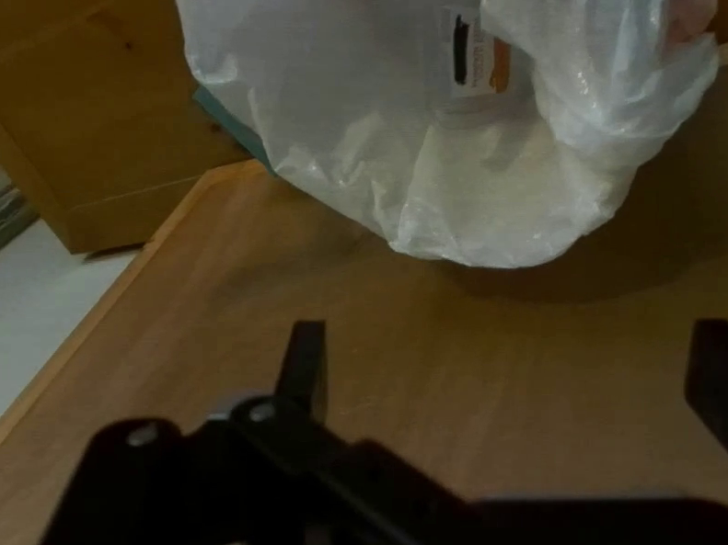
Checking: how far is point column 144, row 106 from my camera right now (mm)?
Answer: 818 millimetres
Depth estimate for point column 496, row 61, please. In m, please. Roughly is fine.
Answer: 0.37 metres
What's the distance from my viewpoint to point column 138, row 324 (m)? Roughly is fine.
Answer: 0.60 metres
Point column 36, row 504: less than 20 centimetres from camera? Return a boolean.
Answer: False
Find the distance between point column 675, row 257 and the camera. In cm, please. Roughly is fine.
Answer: 38 centimetres
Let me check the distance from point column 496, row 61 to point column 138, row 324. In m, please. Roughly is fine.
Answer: 0.39 metres
